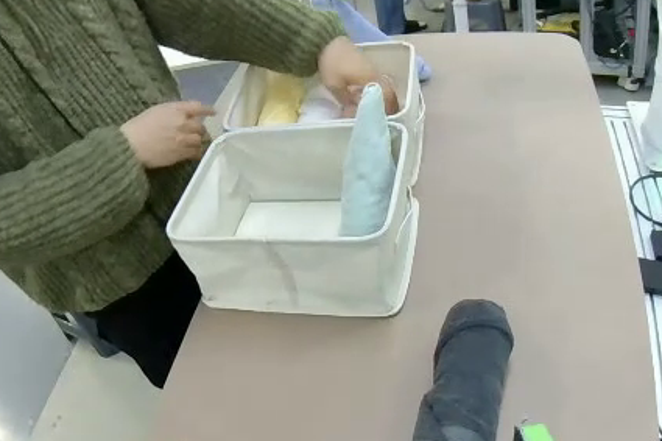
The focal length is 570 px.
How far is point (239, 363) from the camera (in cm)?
70.6
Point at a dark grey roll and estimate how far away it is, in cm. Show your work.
Location: (460, 393)
Endpoints: (431, 386), (500, 403)
Apparent span = sqrt((500 - 431)**2 + (403 - 386)**2) = 71 px
Actual span ~ 7.2 cm
Distance = focal length * actual span / apparent span = 570 * 7.2 / 71 = 57.8 cm
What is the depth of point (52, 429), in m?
1.811
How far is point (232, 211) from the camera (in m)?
0.835
